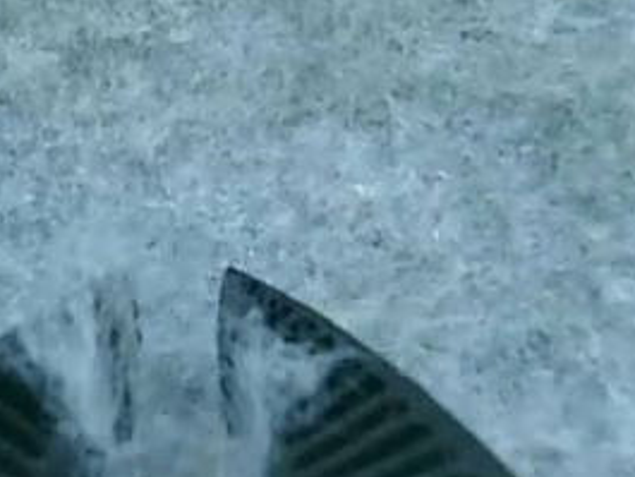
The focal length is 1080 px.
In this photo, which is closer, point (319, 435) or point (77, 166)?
point (319, 435)

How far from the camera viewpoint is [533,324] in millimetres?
134

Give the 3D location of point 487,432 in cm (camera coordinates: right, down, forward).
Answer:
(2.0, 2.3, 13.4)

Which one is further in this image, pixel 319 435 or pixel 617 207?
pixel 617 207

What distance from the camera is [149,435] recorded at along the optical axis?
13.3cm

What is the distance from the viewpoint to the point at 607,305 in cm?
13.4

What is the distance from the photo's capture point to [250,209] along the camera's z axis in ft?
0.434

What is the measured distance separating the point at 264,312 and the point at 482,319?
3.1cm

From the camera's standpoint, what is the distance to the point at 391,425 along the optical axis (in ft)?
0.336

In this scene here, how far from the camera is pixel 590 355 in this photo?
0.134 metres

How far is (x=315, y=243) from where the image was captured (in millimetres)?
133

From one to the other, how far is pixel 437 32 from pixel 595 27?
18 mm

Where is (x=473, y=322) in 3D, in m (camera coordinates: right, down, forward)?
(0.018, 0.010, 0.134)

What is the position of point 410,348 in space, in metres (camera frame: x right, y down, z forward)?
(0.011, 0.013, 0.133)

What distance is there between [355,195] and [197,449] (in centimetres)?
3.6

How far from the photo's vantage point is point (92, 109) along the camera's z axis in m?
0.131

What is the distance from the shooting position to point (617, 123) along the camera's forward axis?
0.133 metres

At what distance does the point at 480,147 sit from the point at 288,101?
0.023 metres

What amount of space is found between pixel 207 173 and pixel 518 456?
49mm

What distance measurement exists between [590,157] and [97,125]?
0.059 metres
